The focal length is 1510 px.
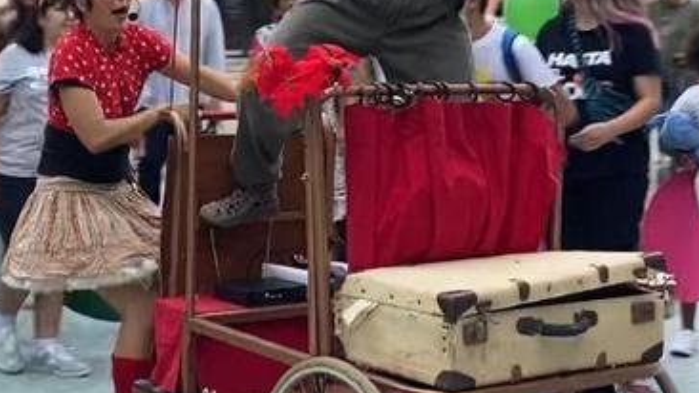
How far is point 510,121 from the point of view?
446 centimetres

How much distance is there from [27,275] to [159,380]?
69 centimetres

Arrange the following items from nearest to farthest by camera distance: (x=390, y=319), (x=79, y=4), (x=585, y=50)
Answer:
(x=390, y=319) → (x=79, y=4) → (x=585, y=50)

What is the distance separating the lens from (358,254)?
422 centimetres

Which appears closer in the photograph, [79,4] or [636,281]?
[636,281]

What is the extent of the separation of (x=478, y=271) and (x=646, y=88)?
2.29 metres

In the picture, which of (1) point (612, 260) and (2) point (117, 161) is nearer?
(1) point (612, 260)

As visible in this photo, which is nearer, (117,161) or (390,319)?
(390,319)

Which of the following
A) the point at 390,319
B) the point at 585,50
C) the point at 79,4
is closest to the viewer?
the point at 390,319

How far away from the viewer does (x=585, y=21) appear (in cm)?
629

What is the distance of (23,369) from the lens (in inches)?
265

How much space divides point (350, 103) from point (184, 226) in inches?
44.3

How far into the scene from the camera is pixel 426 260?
4.29 m

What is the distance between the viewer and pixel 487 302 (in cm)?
390

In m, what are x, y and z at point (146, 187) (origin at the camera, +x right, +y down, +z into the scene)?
(-1.08, -0.04, 7.96)

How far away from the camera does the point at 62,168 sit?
5.43 m

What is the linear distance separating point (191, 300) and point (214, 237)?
0.37m

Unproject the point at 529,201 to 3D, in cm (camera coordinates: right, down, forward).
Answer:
(53, 1, 452)

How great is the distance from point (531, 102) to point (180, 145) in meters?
1.22

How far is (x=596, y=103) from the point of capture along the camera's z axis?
615 centimetres

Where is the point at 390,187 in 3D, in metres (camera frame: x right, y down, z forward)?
(0.11, -0.02, 4.23)

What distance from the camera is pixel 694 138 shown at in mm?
6931

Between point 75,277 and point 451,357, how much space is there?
6.05 ft
